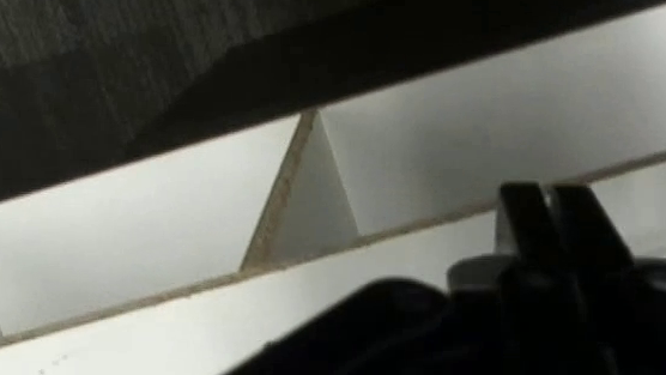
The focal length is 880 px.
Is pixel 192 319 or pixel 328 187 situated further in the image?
pixel 328 187

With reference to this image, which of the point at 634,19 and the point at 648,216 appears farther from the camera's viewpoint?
the point at 634,19

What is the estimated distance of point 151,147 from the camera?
690 millimetres

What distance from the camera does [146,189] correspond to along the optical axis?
67.2 cm

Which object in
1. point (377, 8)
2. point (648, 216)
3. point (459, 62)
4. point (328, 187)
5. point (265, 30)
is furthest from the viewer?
point (265, 30)

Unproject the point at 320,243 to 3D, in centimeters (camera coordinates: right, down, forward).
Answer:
(-0.7, 3.2, 50.1)

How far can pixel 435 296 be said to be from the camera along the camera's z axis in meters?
0.122

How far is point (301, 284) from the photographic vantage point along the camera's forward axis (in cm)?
35.8

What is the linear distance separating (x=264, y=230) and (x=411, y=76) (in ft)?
0.905

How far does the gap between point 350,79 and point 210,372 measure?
37.1 cm

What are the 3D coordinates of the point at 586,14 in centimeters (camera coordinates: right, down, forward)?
(18.7, -12.7, 63.5)

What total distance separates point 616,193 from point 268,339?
0.153 meters

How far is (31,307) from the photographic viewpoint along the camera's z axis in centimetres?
71.3

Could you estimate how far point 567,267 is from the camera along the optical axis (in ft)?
0.442

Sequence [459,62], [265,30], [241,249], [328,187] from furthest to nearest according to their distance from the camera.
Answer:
[265,30] > [241,249] > [459,62] > [328,187]

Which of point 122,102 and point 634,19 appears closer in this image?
point 634,19

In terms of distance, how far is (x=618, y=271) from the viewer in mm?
131

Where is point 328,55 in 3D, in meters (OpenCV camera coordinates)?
(-0.003, -0.126, 0.843)

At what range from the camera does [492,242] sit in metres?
0.347

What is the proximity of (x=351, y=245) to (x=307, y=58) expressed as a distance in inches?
21.02

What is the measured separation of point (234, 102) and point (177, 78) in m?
0.415

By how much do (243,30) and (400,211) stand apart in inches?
21.22

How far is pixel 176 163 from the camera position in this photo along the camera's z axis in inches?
26.08
